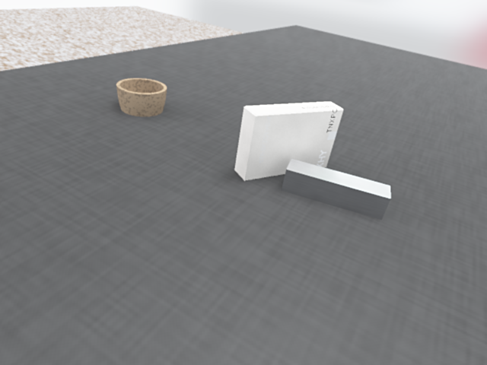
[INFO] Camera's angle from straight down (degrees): 59
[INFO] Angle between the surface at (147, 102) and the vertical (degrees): 6
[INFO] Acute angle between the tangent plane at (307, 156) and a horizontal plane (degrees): 90
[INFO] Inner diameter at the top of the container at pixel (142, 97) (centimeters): 4
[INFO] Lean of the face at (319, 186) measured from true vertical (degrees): 0
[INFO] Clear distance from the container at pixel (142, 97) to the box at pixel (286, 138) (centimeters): 11
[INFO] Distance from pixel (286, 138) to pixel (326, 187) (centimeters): 4
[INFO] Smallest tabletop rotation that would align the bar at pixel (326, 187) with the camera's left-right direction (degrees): 18
